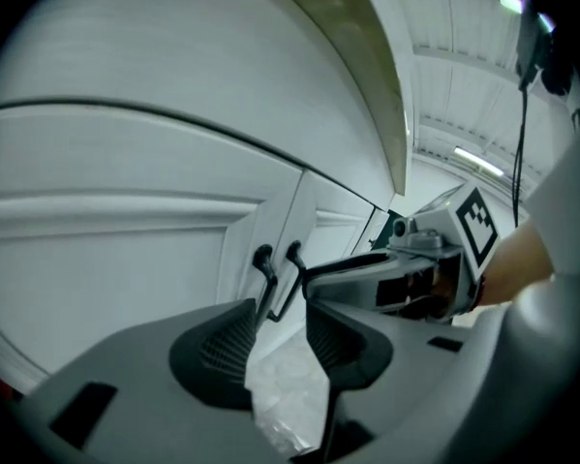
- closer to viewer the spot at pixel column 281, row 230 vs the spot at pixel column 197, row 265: spot at pixel column 197, row 265
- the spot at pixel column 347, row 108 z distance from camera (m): 0.098
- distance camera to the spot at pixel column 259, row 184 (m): 0.080
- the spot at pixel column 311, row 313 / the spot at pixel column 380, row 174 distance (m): 0.291
